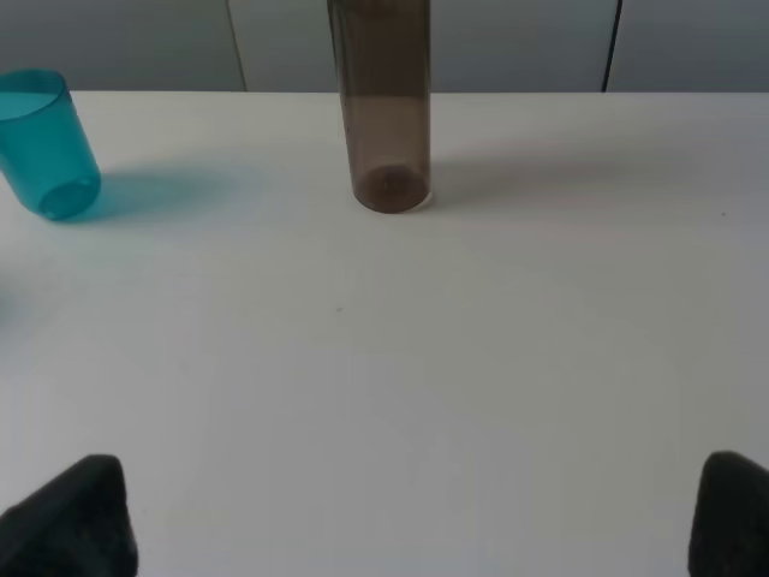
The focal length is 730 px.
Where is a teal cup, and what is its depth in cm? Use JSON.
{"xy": [47, 143], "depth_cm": 51.4}
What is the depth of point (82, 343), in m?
0.481
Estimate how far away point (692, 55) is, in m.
0.801
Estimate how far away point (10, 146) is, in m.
0.506
